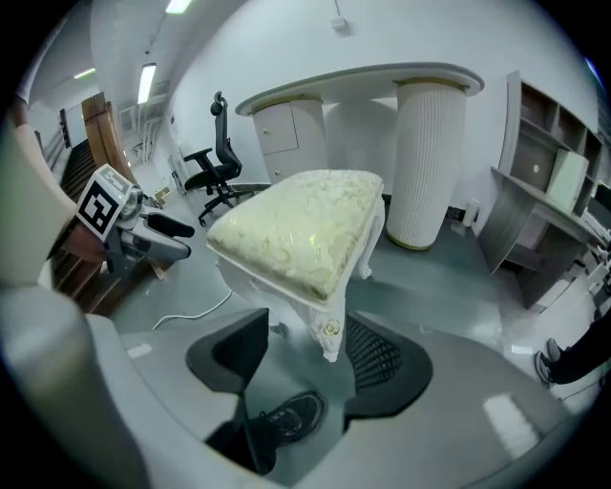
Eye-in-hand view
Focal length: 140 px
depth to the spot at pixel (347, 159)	99.8 centimeters
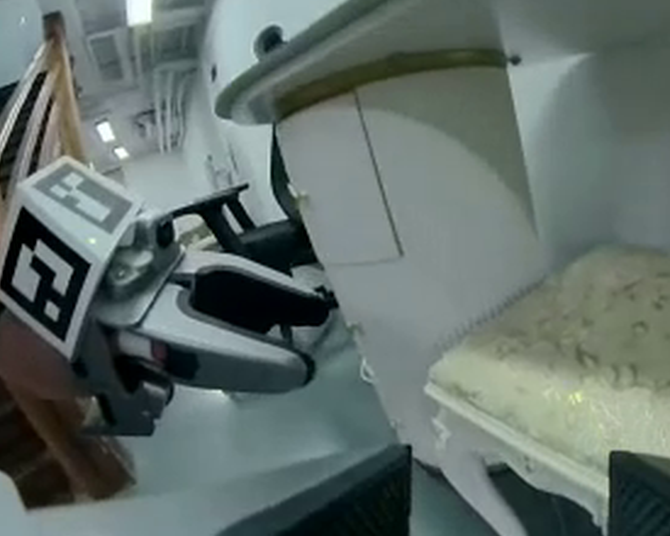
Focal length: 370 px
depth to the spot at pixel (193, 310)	23.1 centimeters
